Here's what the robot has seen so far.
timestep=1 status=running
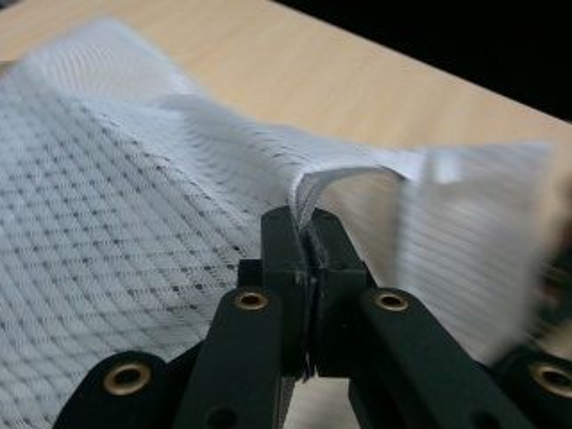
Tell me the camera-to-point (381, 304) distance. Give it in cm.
7.2 cm.
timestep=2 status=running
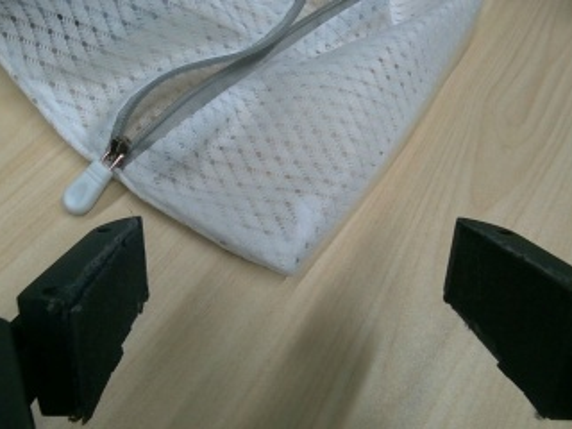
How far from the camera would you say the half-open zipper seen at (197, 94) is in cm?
14.7 cm.
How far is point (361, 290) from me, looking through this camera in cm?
13.2 cm.
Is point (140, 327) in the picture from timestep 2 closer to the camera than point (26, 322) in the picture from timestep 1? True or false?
True.
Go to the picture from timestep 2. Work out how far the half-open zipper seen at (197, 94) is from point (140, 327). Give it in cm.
8.8 cm.
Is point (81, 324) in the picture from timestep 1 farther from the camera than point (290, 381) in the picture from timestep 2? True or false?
True.
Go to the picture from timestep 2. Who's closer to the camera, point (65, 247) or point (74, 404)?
Point (74, 404).
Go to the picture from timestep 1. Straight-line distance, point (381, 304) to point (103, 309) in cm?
12.3 cm.
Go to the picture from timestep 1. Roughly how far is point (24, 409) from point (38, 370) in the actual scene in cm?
1.4 cm.
